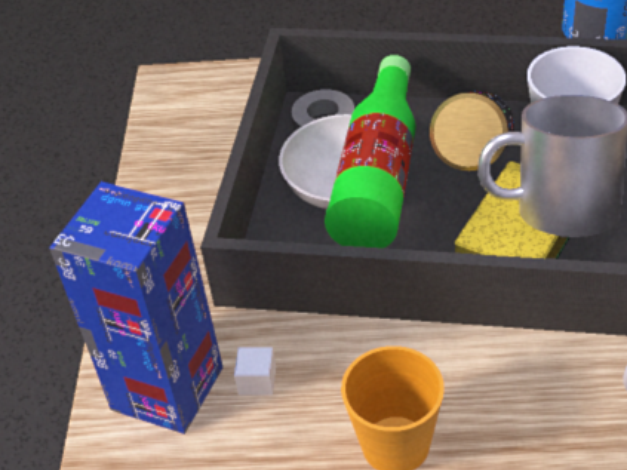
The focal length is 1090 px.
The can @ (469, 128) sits 36.1 inches from the camera.
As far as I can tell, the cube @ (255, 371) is 33.7 inches from the camera.
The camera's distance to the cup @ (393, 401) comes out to 32.8 inches.
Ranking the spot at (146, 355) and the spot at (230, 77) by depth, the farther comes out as the spot at (230, 77).
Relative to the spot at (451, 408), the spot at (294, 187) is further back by 5.1 inches.
